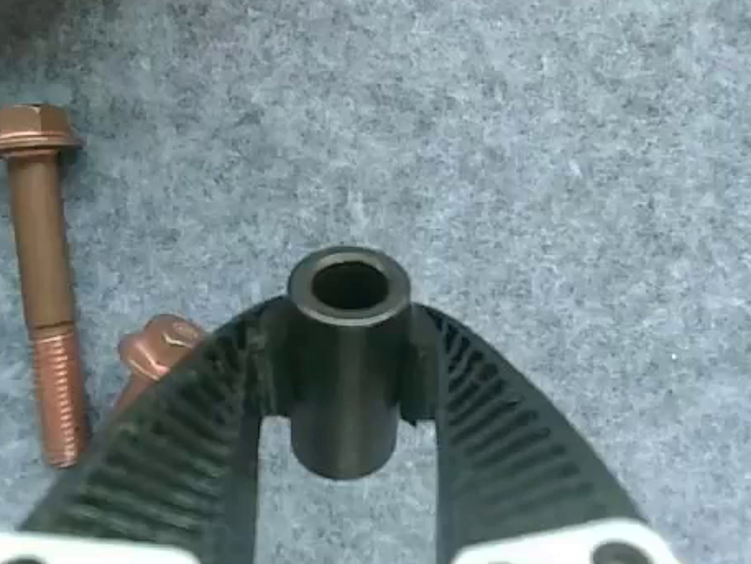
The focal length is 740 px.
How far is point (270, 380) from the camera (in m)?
0.112
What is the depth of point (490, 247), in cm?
15.8
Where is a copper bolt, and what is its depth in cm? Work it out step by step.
Position in the image: (25, 132)
Edges: (18, 105), (85, 395)
Apparent size = √((85 - 18)² + (395 - 105)²) = 298 px
True size ≈ 6.1 cm
Depth = focal length × true size / apparent size = 740 × 6.1 / 298 = 15.1 cm
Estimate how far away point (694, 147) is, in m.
0.159
